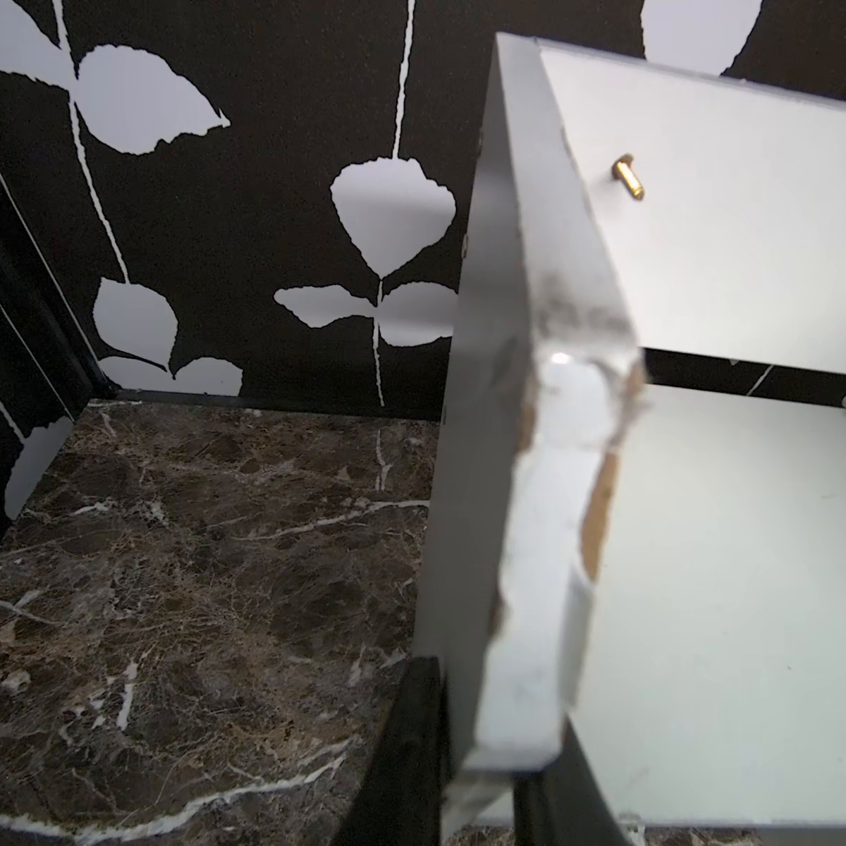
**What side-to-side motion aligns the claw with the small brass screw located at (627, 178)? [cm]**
right 4.4 cm

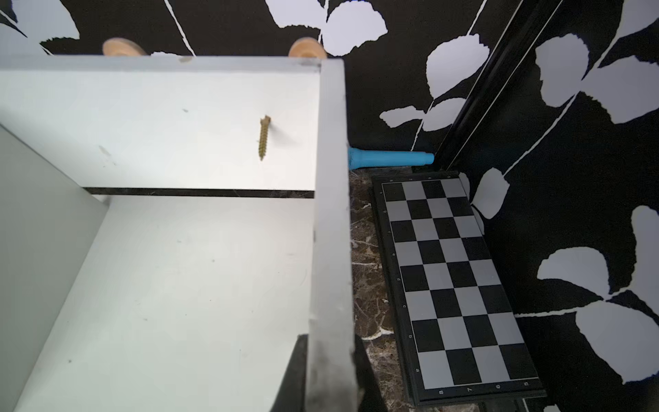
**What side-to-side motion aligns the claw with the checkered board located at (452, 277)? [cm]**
right 20.0 cm

